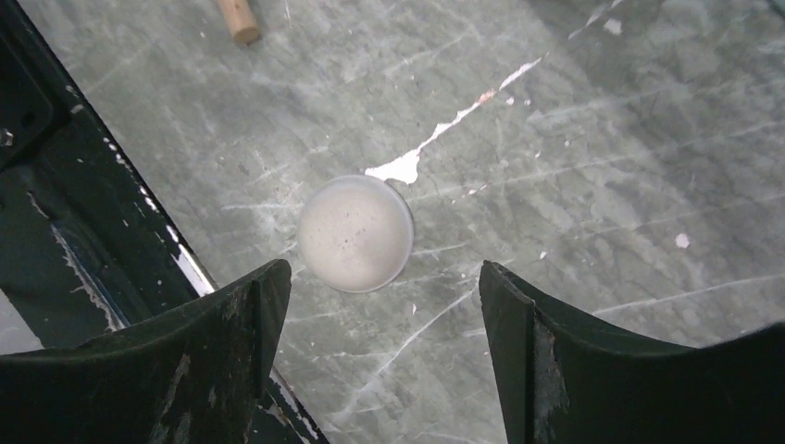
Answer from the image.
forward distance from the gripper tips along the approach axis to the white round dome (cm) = 5.7
